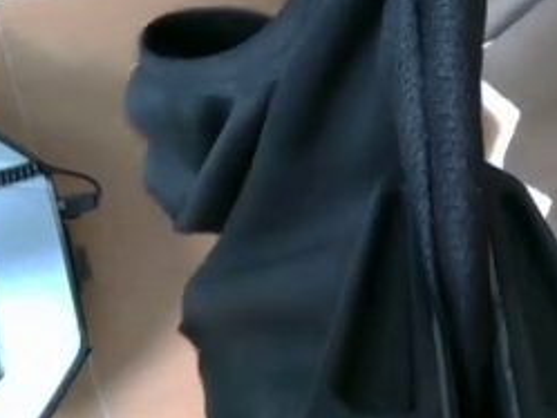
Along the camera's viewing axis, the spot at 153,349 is 1.2 metres out.
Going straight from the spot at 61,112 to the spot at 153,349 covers 0.4 metres.
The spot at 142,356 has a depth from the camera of 1.2 metres.
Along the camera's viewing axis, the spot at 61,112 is 1.2 metres out.
